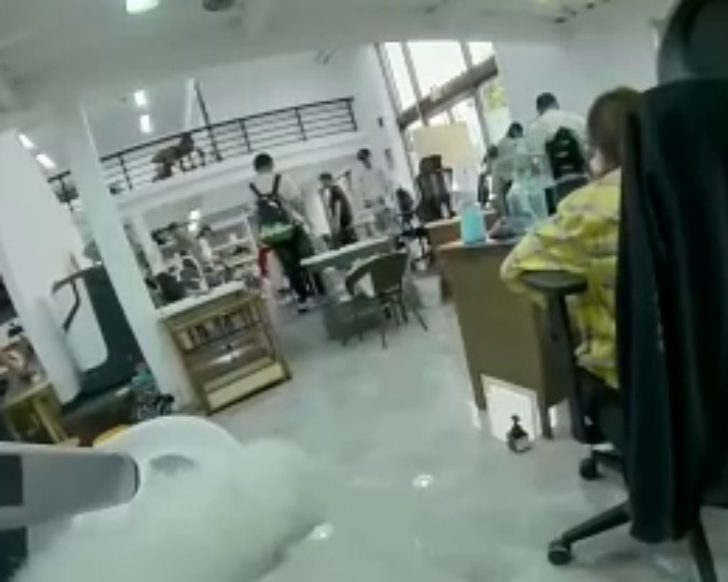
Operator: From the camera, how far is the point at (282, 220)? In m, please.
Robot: 4.078 metres
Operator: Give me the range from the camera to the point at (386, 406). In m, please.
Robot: 2.157 metres
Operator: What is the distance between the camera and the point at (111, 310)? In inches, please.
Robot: 135.6 inches
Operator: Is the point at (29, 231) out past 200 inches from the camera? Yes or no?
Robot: no
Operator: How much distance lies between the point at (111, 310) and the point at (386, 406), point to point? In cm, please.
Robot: 267.5 centimetres
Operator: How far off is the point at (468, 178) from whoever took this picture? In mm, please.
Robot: 5365 millimetres
